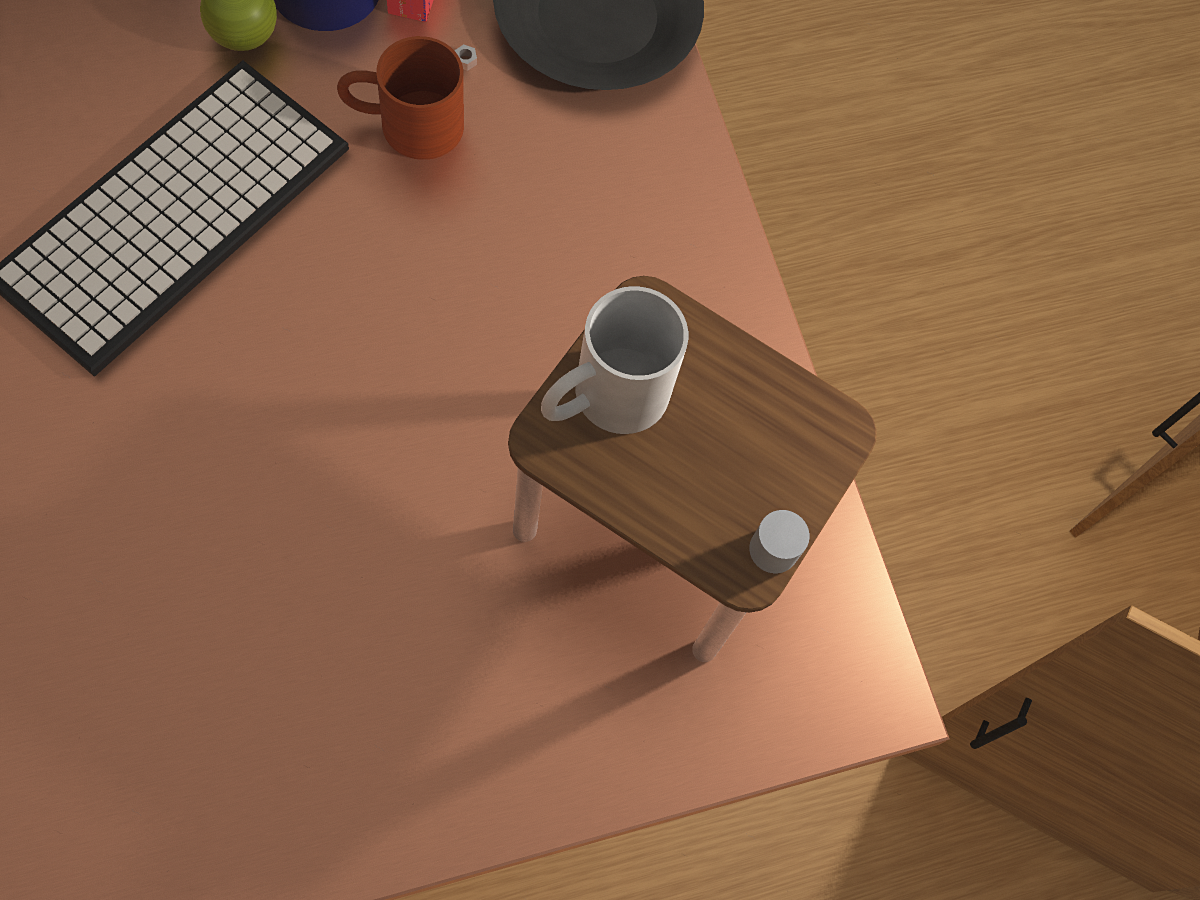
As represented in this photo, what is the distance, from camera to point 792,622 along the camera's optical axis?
1.11 meters

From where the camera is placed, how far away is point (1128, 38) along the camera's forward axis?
2503 mm

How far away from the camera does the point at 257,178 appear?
3.924ft

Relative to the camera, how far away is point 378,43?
127.9cm

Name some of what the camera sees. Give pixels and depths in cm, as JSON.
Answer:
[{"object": "mug", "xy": [416, 83], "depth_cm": 124.7}, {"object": "keyboard", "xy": [167, 216], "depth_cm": 117.8}]

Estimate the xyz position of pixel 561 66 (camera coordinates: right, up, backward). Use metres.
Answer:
(-0.036, 0.355, -1.271)

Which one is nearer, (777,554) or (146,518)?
(777,554)

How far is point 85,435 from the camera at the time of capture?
1.11m

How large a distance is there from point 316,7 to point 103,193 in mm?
257

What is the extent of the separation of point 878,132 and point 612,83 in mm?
1233

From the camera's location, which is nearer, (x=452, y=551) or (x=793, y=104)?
(x=452, y=551)

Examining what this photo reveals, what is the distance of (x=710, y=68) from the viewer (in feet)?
7.88

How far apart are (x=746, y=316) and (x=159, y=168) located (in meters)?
0.53

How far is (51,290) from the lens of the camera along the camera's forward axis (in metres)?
1.14

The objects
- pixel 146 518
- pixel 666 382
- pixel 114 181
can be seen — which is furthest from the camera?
pixel 114 181

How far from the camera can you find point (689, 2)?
1.30m

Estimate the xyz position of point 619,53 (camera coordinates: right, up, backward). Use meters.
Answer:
(0.018, 0.373, -1.292)

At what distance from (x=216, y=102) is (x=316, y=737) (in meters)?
0.57
